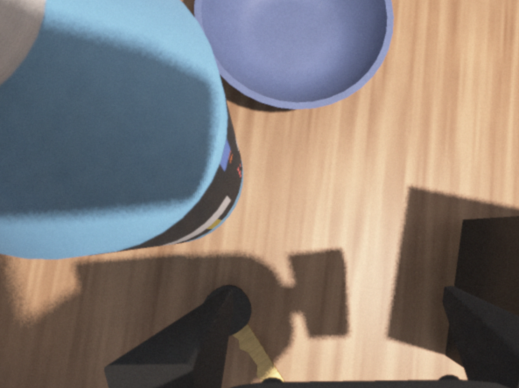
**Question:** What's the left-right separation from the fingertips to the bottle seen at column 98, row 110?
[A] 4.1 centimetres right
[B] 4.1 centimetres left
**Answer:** B

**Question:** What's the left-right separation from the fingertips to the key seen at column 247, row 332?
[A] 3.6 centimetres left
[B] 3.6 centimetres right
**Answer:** A

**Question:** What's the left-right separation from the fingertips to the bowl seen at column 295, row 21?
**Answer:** 1.5 centimetres left

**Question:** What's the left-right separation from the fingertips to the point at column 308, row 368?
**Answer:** 0.8 centimetres left

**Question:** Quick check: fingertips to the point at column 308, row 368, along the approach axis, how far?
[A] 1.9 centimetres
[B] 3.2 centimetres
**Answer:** B

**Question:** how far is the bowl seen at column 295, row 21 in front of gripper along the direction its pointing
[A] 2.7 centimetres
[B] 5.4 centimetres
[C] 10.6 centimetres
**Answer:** C

